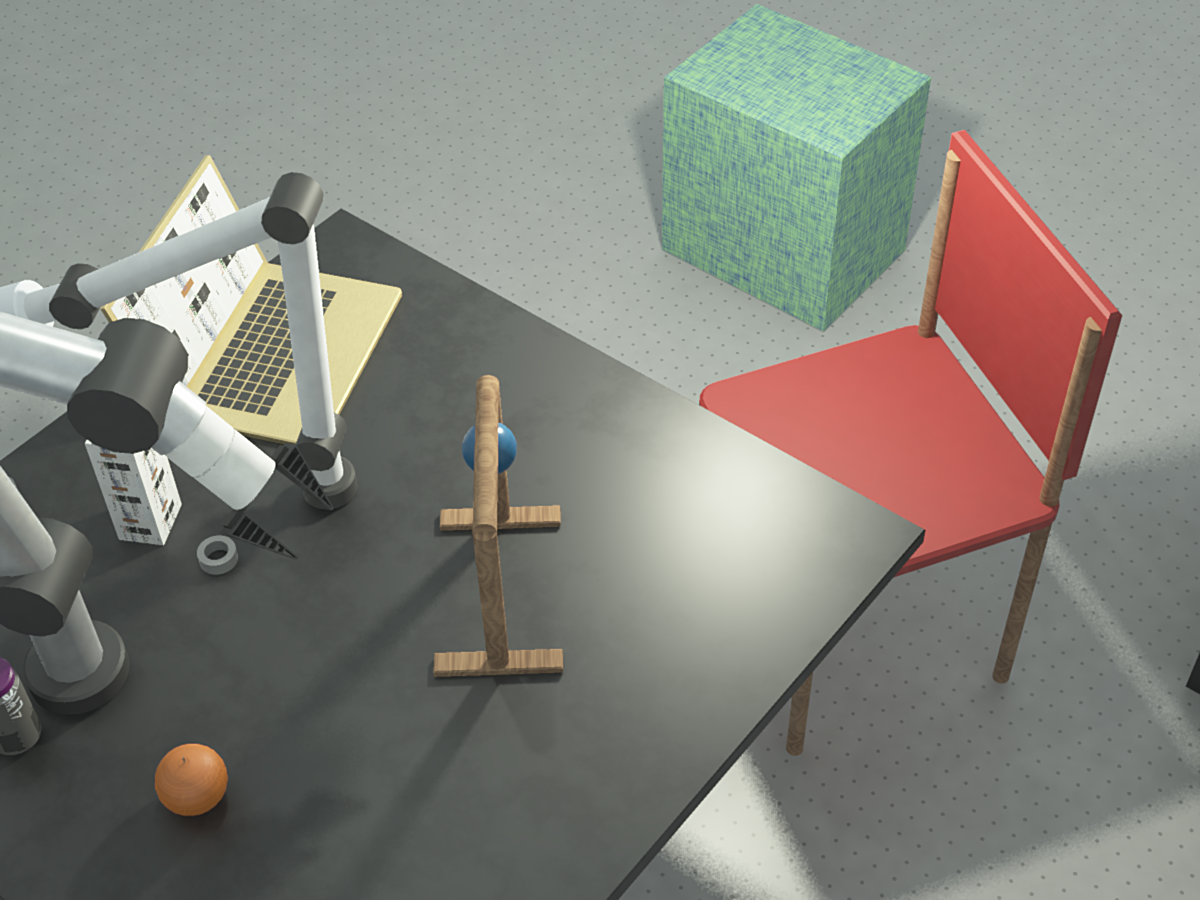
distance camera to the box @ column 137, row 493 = 7 ft
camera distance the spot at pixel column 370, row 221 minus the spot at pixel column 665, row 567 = 5 ft
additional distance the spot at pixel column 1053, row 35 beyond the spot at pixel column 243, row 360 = 5 ft
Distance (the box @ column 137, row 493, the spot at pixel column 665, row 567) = 2 ft
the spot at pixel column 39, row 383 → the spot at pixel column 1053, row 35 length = 10 ft
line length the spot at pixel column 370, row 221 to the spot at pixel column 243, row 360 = 4 ft
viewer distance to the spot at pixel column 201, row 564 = 7 ft
